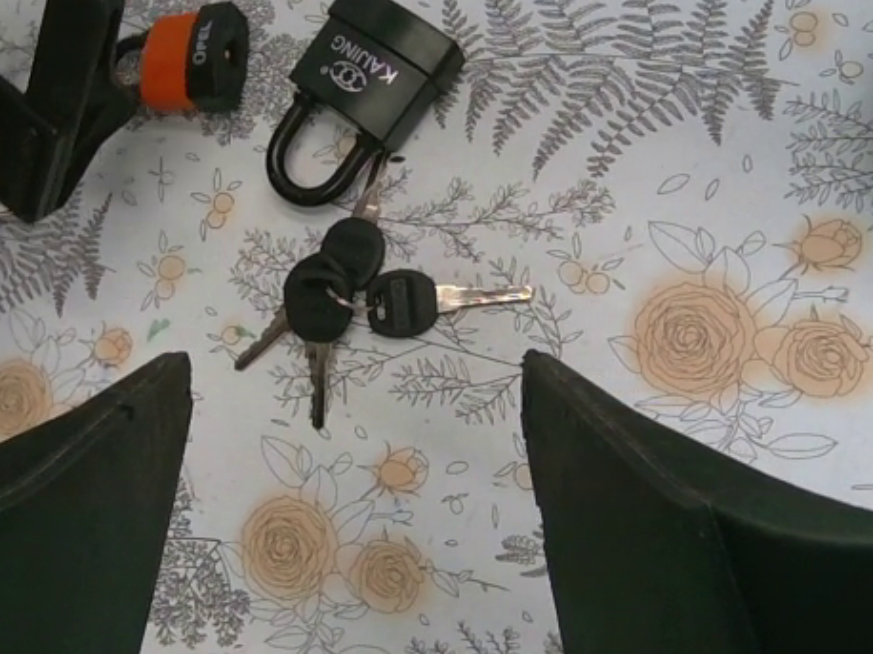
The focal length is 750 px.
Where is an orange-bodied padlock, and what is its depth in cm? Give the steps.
Pixel: (197, 52)
Edges: (142, 57), (246, 57)
Size in the image = 246 - 142 = 104 px
Real size ≈ 4.5 cm
Depth = focal length * real size / size in the image = 750 * 4.5 / 104 = 32.5 cm
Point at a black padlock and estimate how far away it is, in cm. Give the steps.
Pixel: (380, 65)
Edges: (296, 205), (411, 12)
Size in the image = sqrt((411 - 296)^2 + (205 - 12)^2) = 225 px
Real size ≈ 8.7 cm
Depth = focal length * real size / size in the image = 750 * 8.7 / 225 = 29.0 cm
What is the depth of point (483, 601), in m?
0.270
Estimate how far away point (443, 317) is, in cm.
29.2
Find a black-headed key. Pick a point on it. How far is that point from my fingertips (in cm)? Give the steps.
Where the fingertips would meet: pixel (354, 371), depth ≈ 14.9 cm
Black-headed key: pixel (405, 300), depth ≈ 29.0 cm
Forward = object depth - fingertip depth = 29.0 - 14.9 = 14.1 cm
Right of the fingertips ≈ 1.8 cm
Down from the fingertips ≈ -0.9 cm
Distance = sqrt(forward^2 + right^2 + down^2) = sqrt(14.1^2 + 1.8^2 + (-0.9)^2) = 14.2 cm
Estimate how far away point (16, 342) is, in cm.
34.7
